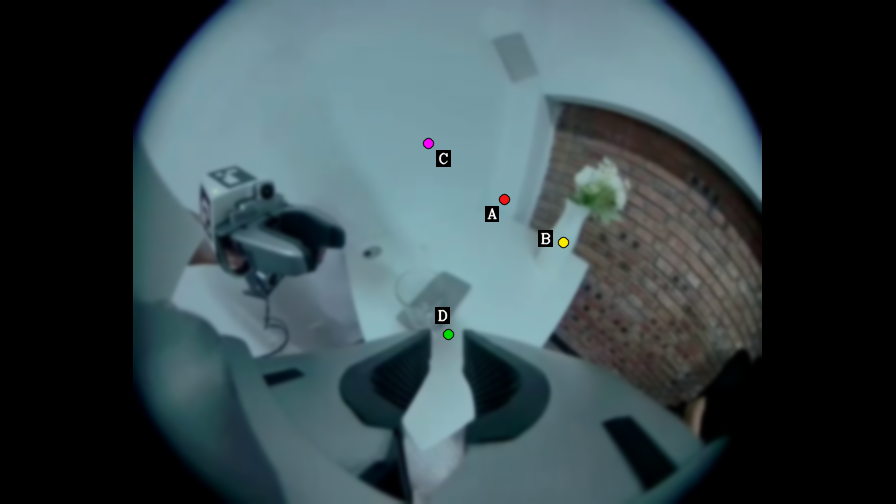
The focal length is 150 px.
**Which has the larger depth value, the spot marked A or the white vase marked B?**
The spot marked A, I'd say.

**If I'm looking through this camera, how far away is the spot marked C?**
Depth: 0.45 m.

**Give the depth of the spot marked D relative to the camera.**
Close to 0.26 m.

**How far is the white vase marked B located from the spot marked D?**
Roughly 0.38 m.

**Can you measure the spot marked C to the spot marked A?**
I'd say 0.47 m.

